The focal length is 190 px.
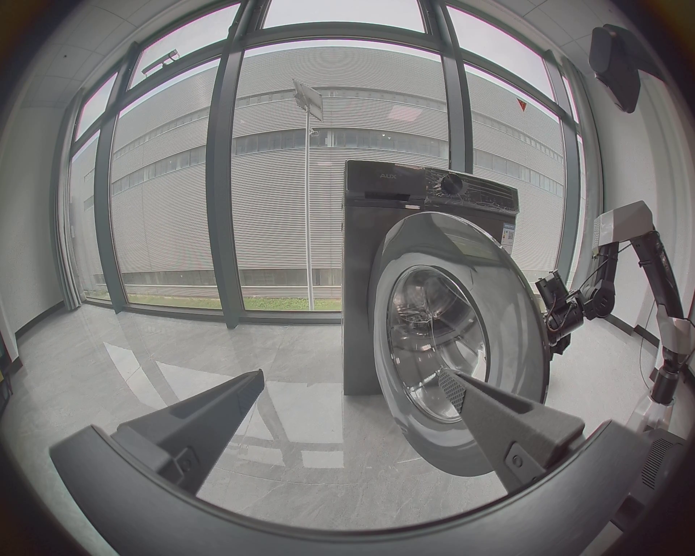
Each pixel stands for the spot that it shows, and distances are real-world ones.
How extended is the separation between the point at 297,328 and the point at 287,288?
273 mm

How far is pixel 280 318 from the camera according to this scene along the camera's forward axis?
3.949ft

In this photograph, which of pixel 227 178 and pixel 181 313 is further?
pixel 181 313

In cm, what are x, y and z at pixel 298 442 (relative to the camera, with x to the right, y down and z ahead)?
(-16.0, 54.7, 48.7)

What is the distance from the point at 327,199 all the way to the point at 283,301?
72.3 cm

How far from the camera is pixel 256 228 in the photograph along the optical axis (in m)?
1.080

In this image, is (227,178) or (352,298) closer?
(352,298)

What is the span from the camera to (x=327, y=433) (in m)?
0.529

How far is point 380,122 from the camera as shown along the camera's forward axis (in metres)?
0.908

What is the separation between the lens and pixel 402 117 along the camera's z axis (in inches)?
35.39

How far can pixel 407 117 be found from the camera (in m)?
0.899

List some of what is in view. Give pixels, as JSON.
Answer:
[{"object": "open door", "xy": [464, 341]}]

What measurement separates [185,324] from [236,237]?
77.2 centimetres

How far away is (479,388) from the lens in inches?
2.56

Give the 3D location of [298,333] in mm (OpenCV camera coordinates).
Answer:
(-296, 348, 1113)

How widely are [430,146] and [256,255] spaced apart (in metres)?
1.299

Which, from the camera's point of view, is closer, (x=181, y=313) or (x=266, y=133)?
(x=266, y=133)

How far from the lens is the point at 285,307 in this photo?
1.252 metres
